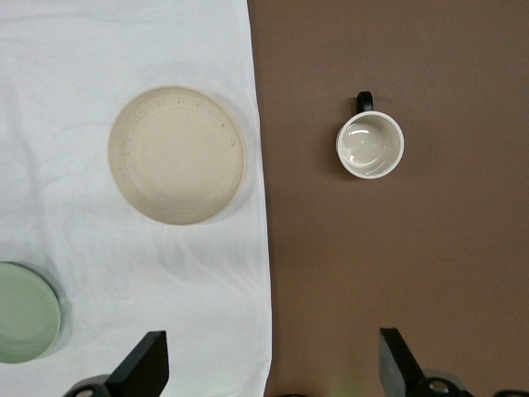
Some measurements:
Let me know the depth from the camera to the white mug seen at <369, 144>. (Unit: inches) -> In this image, the depth of the white mug seen at <369, 144> is roughly 23.3in.
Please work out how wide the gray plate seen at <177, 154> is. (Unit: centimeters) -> The real width of the gray plate seen at <177, 154> is roughly 22.4cm.
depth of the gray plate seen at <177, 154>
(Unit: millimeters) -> The depth of the gray plate seen at <177, 154> is 593mm.
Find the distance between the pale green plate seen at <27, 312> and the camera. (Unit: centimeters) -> The distance between the lens and the pale green plate seen at <27, 312> is 66.4cm.
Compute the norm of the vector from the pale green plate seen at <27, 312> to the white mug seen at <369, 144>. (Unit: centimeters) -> The straight-line distance between the pale green plate seen at <27, 312> and the white mug seen at <369, 144> is 69.6cm.
